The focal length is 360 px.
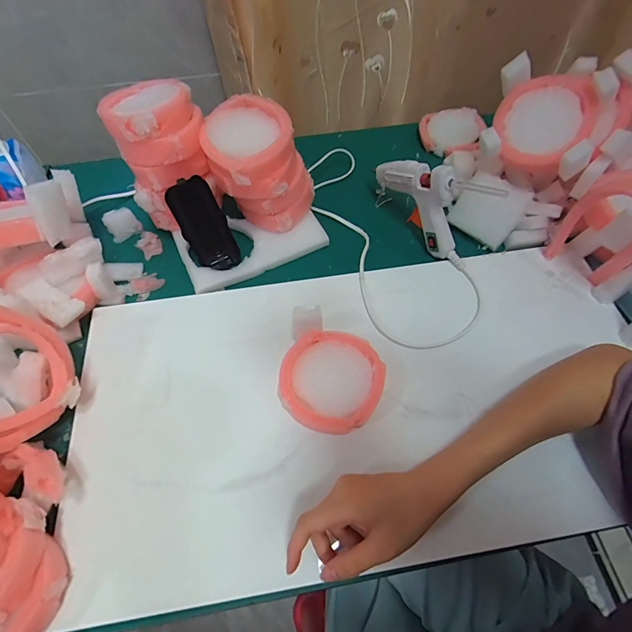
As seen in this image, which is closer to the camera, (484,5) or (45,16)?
(45,16)

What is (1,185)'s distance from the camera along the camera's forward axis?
1.484 feet

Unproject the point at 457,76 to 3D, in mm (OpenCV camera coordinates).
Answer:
(254, -431, 652)

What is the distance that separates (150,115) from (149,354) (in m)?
0.244

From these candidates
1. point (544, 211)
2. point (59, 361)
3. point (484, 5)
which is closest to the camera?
point (59, 361)

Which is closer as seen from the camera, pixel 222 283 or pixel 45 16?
pixel 222 283

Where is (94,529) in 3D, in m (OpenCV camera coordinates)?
(-0.194, 0.186, 0.317)

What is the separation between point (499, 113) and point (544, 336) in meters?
0.269

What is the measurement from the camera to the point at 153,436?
35.3 cm

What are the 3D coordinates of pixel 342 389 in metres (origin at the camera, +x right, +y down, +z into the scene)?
(0.026, 0.071, 0.354)

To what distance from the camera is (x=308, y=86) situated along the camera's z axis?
641 millimetres

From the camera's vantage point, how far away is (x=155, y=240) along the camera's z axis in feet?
1.578

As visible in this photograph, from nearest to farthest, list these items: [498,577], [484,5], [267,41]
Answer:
[498,577] < [267,41] < [484,5]

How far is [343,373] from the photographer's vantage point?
0.361 metres

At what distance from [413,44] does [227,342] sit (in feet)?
1.932

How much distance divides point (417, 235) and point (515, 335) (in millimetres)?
171

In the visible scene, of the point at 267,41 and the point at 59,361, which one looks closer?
the point at 59,361

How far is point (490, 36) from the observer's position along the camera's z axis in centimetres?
61.9

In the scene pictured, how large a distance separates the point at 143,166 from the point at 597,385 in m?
0.491

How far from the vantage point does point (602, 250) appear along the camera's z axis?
0.400 m

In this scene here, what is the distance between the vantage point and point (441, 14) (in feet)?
1.911

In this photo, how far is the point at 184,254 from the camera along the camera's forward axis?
46.2 cm

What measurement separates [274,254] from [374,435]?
249 millimetres
